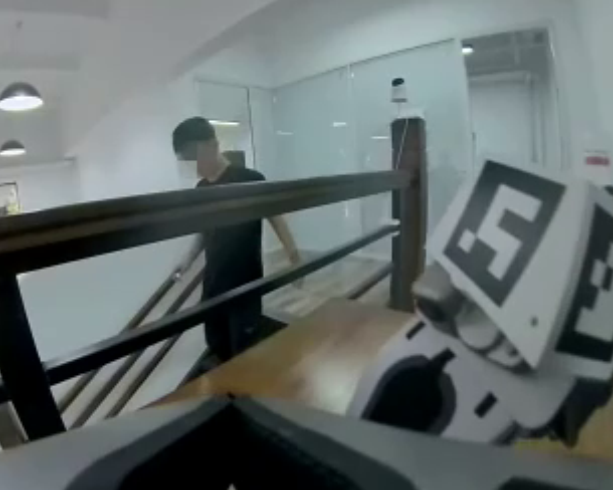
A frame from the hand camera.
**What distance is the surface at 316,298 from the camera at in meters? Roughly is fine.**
2.8

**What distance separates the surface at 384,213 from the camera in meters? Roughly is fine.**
3.6

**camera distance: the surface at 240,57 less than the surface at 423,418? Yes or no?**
no

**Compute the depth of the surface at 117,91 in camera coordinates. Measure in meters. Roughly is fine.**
3.0

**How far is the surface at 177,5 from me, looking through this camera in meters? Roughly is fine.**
2.1

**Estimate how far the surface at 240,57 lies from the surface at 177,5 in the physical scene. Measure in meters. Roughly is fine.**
1.6

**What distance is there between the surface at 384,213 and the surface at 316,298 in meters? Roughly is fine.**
1.4

